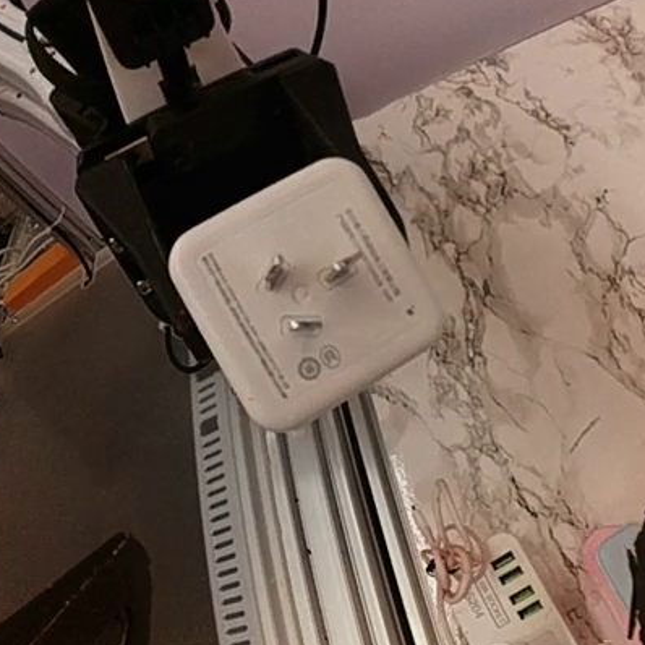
1. Is the white charger @ [310, 299] or the long white power strip @ [508, 613] the nearer one?
the white charger
2. Estimate the white charger @ [310, 299]'s real width, not how big it looks in the image. Roughly is fine.
roughly 6 cm
